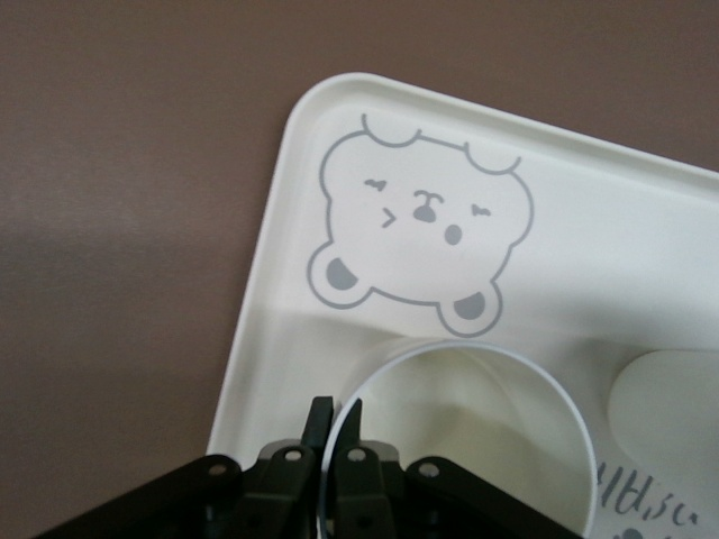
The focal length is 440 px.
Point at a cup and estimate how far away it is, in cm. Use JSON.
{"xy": [470, 403], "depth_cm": 19.4}
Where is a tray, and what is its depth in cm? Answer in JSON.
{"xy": [430, 213], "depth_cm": 20.3}
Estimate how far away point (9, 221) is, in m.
0.19
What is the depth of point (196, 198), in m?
0.20
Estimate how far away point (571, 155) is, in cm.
20.6
